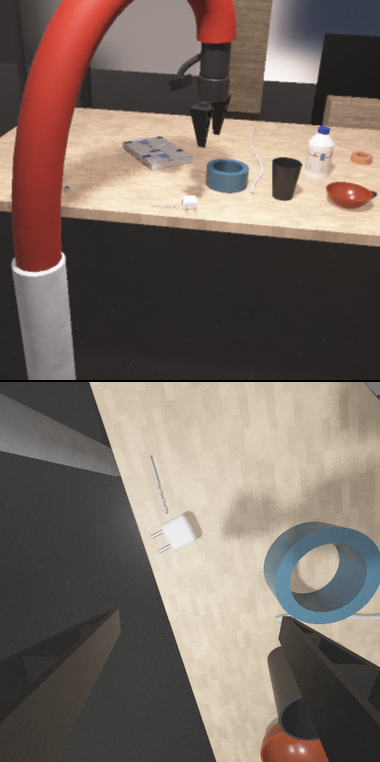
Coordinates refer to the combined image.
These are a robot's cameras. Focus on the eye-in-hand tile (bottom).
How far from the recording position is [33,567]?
41.05 inches

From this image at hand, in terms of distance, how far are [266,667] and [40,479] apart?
1069mm

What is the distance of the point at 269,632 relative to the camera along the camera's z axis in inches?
11.66

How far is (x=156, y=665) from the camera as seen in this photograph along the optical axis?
1188 mm

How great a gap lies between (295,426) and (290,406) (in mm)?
18

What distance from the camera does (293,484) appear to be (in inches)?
9.14

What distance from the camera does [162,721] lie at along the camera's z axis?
1.329m

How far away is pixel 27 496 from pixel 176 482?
984 mm

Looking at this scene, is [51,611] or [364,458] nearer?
[364,458]

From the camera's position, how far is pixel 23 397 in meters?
0.815

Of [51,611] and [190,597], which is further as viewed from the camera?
[51,611]

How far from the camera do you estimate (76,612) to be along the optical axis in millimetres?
1111

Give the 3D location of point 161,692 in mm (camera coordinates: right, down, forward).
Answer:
(-163, 698, 1251)

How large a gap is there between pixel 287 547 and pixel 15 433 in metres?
0.475

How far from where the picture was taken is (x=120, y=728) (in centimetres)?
137.4

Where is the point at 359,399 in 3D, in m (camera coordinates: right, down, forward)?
(0.166, -0.168, 0.203)

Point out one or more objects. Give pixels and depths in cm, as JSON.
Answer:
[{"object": "plug", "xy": [176, 532], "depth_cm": 23.8}, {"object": "cup", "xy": [286, 695], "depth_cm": 23.0}, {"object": "bowl", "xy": [290, 748], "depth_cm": 36.0}]
